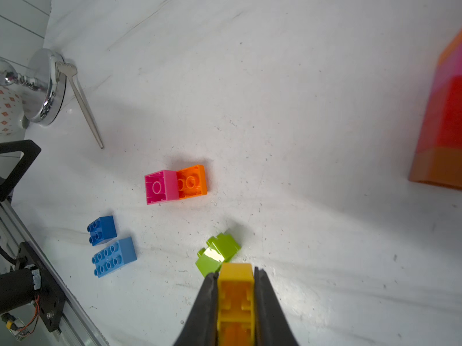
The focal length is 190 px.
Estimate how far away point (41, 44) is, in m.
0.493
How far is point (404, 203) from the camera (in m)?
0.143
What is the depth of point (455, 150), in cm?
11.1
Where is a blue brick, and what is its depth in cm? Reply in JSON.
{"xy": [109, 260], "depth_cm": 26.6}
